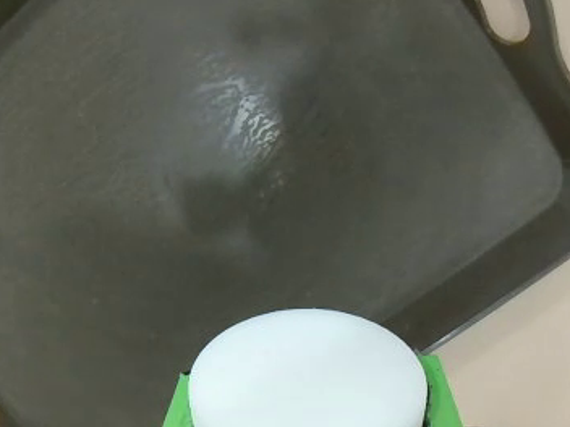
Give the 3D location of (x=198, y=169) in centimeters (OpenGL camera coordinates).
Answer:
(-4.3, 2.2, -29.0)

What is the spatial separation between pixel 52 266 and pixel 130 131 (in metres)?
0.09

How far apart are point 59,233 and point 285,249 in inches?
4.84

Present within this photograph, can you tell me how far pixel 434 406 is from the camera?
0.386 ft

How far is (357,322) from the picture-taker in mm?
134

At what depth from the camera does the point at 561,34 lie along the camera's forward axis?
10.58 inches

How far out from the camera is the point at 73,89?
284 millimetres

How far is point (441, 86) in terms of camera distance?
0.28 metres

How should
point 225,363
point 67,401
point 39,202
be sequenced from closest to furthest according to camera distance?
1. point 225,363
2. point 39,202
3. point 67,401

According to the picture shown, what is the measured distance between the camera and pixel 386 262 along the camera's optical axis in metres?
0.30

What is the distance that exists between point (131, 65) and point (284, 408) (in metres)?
0.21

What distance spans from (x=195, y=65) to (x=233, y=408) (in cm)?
20.1

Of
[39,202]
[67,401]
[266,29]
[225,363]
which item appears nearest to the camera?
[225,363]

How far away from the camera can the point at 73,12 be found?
27.5cm

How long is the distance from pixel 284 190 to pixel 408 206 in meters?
0.06

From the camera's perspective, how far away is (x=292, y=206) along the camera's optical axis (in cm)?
29.3

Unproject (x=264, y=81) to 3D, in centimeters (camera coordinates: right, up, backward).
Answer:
(-1.0, 6.4, -27.9)

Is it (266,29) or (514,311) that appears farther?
(514,311)

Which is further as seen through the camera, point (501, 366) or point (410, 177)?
point (501, 366)

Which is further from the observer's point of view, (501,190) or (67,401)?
(67,401)

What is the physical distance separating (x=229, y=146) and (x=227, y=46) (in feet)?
0.16

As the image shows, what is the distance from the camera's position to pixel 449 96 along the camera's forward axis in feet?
0.91

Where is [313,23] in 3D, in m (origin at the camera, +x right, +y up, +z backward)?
(0.013, 0.091, -0.272)
